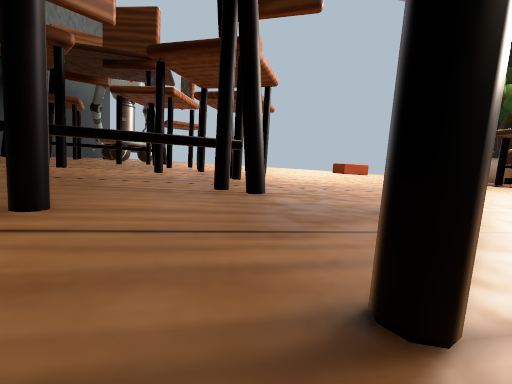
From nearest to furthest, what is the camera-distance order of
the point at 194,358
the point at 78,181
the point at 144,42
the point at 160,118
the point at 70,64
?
the point at 194,358 < the point at 78,181 < the point at 160,118 < the point at 144,42 < the point at 70,64

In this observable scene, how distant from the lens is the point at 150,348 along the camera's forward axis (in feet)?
0.28

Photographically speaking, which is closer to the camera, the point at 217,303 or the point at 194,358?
the point at 194,358

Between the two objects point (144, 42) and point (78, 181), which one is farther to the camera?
point (144, 42)

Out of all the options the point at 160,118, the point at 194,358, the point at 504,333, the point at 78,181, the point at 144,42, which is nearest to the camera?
the point at 194,358

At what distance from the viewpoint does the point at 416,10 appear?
3.77 inches

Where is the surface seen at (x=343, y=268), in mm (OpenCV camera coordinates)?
(58, 51, 168)

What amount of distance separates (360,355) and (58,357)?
3.99 inches

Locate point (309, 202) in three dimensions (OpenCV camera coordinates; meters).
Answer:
(0.100, 0.020, 0.472)

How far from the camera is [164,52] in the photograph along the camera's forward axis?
0.97 metres

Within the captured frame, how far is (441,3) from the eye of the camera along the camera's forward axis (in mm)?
89

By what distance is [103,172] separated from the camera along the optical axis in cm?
88.6

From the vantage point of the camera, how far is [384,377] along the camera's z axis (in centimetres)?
8.1

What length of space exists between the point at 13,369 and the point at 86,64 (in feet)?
8.10

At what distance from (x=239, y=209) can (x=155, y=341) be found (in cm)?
26.7

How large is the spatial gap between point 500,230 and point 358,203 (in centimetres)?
21.1

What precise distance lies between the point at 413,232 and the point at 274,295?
0.07m

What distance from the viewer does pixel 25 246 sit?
17.0 centimetres

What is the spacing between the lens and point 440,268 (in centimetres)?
9.4

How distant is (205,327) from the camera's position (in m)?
0.10

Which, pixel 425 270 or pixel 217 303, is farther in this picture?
pixel 217 303

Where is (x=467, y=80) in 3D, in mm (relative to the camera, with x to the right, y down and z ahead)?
(73, -38, 87)
